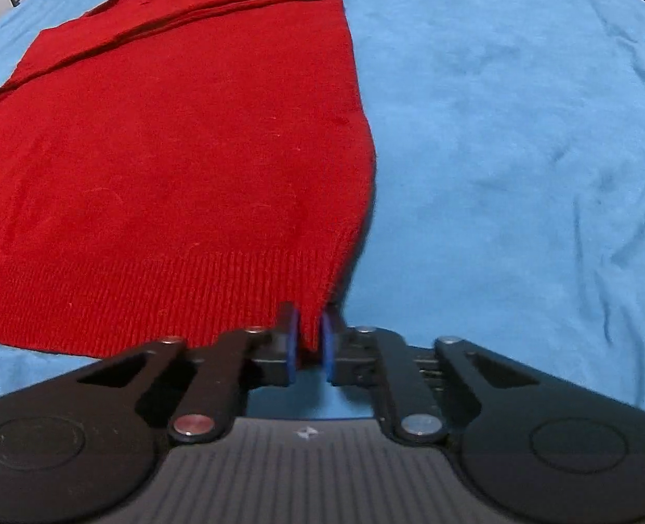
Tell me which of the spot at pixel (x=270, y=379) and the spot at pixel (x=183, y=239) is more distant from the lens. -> spot at pixel (x=183, y=239)
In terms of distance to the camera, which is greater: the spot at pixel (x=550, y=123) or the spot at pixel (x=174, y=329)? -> spot at pixel (x=550, y=123)
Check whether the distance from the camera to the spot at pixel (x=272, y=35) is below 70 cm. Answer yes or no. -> yes
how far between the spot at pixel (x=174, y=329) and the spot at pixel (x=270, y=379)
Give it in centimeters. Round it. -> 6
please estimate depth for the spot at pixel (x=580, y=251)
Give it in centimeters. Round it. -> 15
